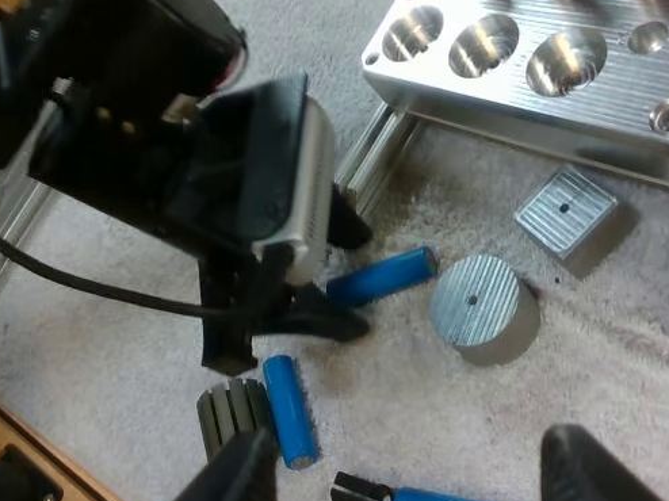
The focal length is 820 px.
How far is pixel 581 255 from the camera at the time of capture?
39.7 centimetres

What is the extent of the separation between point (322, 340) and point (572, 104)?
19.7cm

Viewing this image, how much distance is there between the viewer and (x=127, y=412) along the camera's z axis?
55.1 centimetres

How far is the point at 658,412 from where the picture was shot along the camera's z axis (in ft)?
1.194

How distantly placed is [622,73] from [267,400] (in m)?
0.258

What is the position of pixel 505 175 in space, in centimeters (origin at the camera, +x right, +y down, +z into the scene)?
(9.8, -4.3, 46.8)

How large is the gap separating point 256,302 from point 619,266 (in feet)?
0.609

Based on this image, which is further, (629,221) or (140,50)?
(629,221)

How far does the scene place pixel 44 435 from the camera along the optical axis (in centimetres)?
58.9

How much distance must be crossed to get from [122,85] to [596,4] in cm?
23.4

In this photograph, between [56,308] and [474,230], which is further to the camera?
[56,308]

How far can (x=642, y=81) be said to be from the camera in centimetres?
37.5

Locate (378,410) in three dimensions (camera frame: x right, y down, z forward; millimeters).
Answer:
(24, 87, 444)

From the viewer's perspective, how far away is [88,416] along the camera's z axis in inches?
22.45

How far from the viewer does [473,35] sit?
451 mm

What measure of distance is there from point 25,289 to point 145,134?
363mm

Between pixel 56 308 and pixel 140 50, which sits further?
pixel 56 308

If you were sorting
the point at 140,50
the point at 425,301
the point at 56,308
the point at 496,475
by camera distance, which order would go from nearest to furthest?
the point at 140,50 → the point at 496,475 → the point at 425,301 → the point at 56,308

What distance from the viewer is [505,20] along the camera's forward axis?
17.36 inches

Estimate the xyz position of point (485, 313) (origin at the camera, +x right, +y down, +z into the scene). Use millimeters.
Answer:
(74, 31, 402)

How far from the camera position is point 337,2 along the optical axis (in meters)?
0.623

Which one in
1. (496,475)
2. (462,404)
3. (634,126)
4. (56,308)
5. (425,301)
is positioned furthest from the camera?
(56,308)

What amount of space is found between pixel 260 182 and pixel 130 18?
8.0 cm
